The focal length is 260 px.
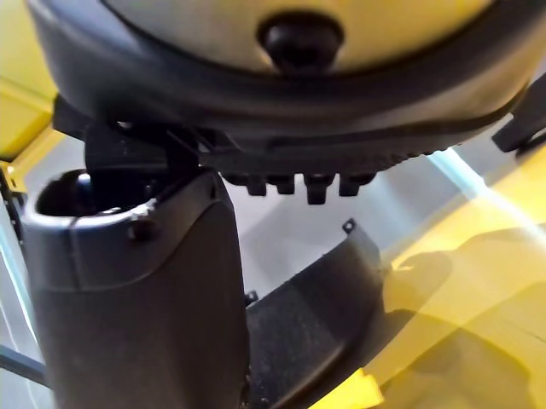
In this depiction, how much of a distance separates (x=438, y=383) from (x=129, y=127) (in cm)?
10.7

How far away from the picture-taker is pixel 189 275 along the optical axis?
0.063m

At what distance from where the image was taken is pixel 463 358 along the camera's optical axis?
74 millimetres

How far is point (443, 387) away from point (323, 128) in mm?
78

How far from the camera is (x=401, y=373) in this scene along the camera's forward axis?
0.076 m

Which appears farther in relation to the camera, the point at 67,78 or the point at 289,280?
the point at 289,280

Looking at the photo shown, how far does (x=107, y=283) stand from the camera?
0.053 metres

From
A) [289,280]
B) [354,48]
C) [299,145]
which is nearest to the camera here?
[354,48]

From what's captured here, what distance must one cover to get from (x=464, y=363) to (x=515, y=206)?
4.87 inches

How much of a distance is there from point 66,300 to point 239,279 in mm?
44

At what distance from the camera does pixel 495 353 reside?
7.3 cm

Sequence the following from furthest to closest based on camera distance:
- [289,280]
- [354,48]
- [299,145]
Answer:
[289,280] → [299,145] → [354,48]

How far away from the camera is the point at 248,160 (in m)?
0.075

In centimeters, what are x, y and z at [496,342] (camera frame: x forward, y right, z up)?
(7.4, 6.4, -3.9)

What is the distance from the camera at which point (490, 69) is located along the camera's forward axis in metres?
0.047

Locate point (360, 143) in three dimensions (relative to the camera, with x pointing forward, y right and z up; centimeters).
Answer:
(6.7, 2.1, 1.7)

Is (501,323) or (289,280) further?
(289,280)

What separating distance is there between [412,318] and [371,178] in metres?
0.051

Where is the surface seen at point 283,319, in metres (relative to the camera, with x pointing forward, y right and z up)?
(0.115, 0.002, -0.050)

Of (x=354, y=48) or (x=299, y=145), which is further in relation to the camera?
(x=299, y=145)

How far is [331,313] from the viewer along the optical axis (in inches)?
4.56

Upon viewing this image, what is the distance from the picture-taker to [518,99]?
6.0 centimetres

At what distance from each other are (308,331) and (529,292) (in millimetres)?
81
